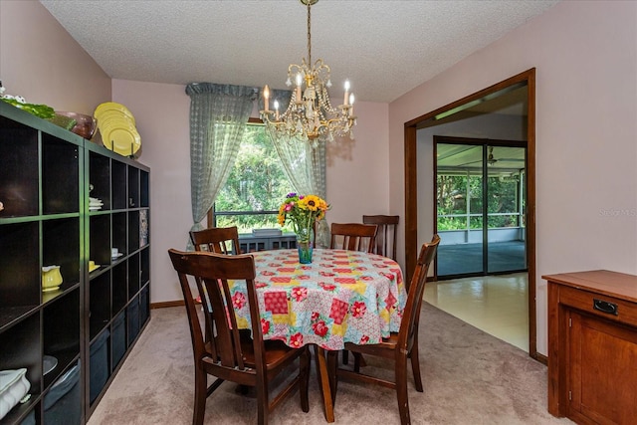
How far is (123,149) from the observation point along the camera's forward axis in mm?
2963

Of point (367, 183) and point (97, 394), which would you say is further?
point (367, 183)

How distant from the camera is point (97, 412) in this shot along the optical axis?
1.84 m

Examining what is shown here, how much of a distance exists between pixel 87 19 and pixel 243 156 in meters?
1.94

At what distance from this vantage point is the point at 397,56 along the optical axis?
3025mm

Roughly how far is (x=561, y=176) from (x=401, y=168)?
2.08m

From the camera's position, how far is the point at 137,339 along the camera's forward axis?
9.18ft

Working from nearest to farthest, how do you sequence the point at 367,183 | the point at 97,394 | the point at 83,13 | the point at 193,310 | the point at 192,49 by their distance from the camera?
the point at 193,310 < the point at 97,394 < the point at 83,13 < the point at 192,49 < the point at 367,183

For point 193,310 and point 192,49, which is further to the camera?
point 192,49

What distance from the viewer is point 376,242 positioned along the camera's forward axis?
441 centimetres

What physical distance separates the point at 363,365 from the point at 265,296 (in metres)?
1.16

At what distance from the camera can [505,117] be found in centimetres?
503

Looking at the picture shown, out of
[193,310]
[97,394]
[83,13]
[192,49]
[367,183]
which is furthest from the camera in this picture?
[367,183]

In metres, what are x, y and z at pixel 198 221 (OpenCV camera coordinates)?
(-1.41, 0.11, 3.73)

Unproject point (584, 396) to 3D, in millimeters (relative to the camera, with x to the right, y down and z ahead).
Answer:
(1395, 965, 1662)

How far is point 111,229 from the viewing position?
7.52ft

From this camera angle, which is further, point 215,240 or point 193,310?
point 215,240

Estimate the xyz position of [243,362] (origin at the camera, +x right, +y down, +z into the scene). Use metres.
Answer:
(-0.35, 0.70, 1.49)

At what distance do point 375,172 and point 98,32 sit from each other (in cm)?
333

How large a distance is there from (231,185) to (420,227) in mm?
2754

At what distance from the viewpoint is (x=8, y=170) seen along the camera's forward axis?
1328mm

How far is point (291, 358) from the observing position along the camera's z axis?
5.42 feet

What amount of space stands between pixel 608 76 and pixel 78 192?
3.19 metres
